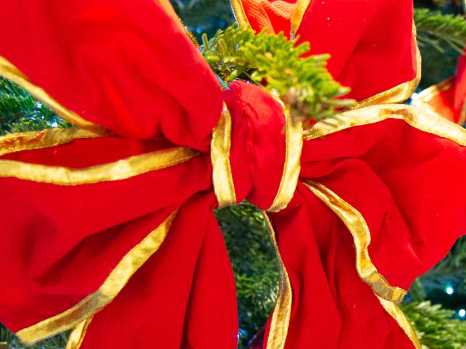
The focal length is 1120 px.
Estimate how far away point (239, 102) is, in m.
0.476
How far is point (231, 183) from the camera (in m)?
0.467
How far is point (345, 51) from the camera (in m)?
0.513
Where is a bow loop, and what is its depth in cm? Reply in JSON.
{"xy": [76, 17], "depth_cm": 43.2}
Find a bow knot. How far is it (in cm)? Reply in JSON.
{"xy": [255, 149], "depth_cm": 46.8}
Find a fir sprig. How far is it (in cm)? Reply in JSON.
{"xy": [277, 69], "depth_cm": 41.8}
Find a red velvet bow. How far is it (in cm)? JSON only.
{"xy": [171, 270], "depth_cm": 49.2}
